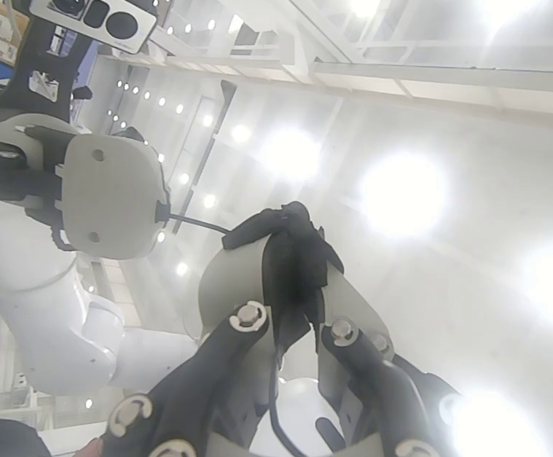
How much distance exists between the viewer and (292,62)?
5.87 meters

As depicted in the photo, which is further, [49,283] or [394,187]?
[394,187]

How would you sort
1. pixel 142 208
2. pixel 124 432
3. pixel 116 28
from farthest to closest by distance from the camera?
pixel 116 28 → pixel 142 208 → pixel 124 432

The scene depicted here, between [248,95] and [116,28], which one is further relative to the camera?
[248,95]

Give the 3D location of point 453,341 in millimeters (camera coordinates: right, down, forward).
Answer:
(2448, 1559, 4169)

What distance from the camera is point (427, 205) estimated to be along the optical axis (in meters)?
4.71

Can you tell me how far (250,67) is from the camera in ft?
20.37

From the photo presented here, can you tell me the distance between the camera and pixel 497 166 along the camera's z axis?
4.07 m

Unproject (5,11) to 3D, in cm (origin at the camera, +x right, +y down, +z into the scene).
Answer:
(-123.4, -99.1, 168.1)

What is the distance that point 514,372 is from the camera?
380.2 cm

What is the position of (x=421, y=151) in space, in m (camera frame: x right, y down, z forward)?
(2.231, -1.142, 4.824)

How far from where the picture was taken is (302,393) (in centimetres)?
43.7

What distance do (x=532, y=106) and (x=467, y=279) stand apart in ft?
7.62

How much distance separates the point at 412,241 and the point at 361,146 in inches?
71.27

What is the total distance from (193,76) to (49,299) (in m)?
7.60

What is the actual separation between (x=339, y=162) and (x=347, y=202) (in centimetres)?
70.8

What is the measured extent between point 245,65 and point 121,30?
6655 mm

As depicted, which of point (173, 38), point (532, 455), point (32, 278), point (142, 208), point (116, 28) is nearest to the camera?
point (142, 208)

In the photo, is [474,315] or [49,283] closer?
[49,283]

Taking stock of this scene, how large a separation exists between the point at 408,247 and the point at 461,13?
10.587 ft

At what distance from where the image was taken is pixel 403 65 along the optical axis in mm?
4783

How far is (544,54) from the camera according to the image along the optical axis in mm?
3833

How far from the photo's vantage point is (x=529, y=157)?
12.843 ft
